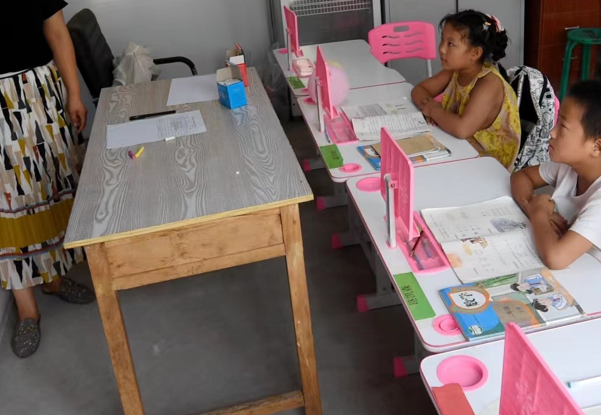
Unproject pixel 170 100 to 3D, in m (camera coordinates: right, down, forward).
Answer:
(-0.47, -0.39, 2.85)

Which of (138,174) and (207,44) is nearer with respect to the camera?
(138,174)

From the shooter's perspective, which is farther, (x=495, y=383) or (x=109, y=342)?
(x=109, y=342)

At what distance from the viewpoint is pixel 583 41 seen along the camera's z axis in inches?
173

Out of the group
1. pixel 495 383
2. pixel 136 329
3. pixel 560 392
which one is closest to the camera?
pixel 560 392

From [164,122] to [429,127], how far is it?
889mm

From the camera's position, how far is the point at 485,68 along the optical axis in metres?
2.62

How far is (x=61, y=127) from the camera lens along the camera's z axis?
9.07ft

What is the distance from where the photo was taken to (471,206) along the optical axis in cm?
195

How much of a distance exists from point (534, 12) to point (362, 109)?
260 centimetres

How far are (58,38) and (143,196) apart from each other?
99cm

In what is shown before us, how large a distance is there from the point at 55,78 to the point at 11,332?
97 cm

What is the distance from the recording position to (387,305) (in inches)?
111

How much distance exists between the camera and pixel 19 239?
2.77 m

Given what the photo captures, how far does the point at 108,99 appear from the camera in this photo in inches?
116

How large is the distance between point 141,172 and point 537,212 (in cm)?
110

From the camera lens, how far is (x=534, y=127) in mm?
2737

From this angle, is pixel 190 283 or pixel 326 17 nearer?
pixel 190 283

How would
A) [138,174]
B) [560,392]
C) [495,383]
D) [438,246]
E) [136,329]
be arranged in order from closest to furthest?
[560,392] → [495,383] → [438,246] → [138,174] → [136,329]

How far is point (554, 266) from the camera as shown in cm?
164

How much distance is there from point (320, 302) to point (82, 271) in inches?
42.4

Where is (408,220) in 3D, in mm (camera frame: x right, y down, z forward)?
(256, 31, 1776)

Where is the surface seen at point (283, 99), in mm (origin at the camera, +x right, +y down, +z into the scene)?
(-100, -706, 4982)
